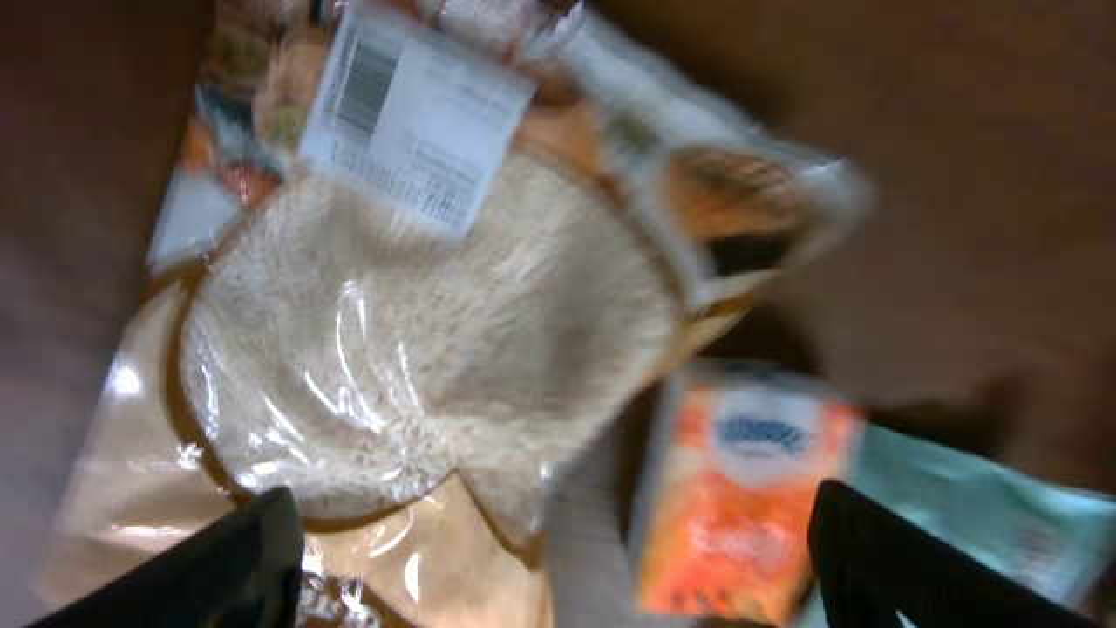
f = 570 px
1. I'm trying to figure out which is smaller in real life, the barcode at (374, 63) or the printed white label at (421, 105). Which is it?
the barcode
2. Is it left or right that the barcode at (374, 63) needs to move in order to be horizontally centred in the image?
right
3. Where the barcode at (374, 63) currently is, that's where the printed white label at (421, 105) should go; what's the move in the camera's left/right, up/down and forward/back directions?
1.1 cm left; 1.0 cm up; 0.2 cm back
